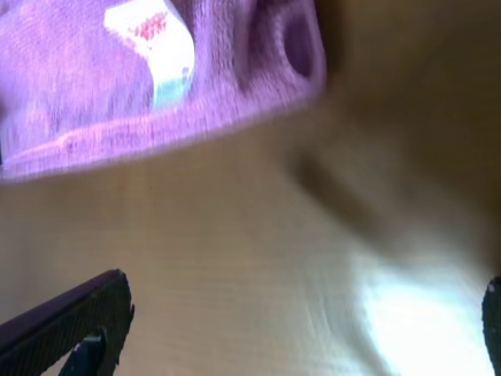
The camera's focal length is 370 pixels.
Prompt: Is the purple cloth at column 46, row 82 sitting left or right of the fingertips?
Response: Left

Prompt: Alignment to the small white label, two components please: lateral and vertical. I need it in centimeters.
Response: 5.6 centimeters left and 6.4 centimeters up

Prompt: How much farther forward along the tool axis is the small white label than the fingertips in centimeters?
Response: Approximately 6.8 centimeters

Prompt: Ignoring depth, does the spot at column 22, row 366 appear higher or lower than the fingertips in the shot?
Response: Lower

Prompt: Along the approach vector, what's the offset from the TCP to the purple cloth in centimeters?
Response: Approximately 12.2 centimeters

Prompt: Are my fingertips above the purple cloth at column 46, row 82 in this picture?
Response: No

